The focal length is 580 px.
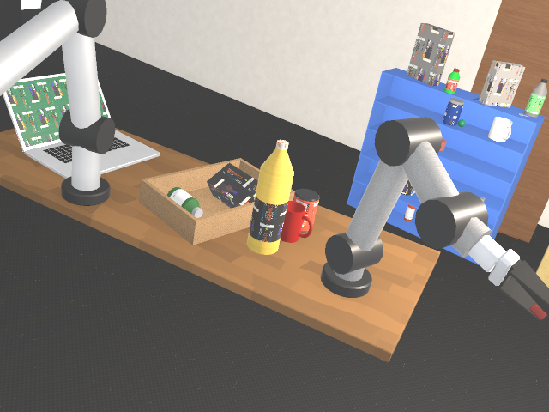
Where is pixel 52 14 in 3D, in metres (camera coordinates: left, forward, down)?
(0.485, 1.278, -0.420)

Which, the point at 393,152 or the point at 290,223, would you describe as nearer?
the point at 393,152

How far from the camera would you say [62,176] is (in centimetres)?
175.2

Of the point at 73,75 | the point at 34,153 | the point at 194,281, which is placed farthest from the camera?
the point at 194,281

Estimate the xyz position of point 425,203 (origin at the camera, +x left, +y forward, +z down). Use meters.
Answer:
(-0.301, 1.167, -0.004)

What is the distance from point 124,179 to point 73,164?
219 millimetres

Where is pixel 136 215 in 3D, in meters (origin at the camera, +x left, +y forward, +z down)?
(0.386, 1.637, 0.025)

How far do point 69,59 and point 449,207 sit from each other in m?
0.95

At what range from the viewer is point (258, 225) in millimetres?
1537

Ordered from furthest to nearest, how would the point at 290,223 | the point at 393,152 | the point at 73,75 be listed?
1. the point at 290,223
2. the point at 73,75
3. the point at 393,152

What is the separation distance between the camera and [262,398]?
6.686ft

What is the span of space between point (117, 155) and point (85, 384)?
771 millimetres

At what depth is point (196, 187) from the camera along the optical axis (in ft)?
5.97

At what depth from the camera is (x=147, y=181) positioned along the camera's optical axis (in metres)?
1.66

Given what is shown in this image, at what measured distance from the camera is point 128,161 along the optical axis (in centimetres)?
189.4

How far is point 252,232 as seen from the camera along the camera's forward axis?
1.56 m

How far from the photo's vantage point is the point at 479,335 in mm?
2584

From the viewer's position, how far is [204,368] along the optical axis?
211.4 centimetres

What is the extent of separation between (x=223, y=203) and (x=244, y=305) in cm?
81.9

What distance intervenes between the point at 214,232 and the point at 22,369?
0.92m

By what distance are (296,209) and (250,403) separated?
2.501ft

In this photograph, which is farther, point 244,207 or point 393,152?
point 244,207
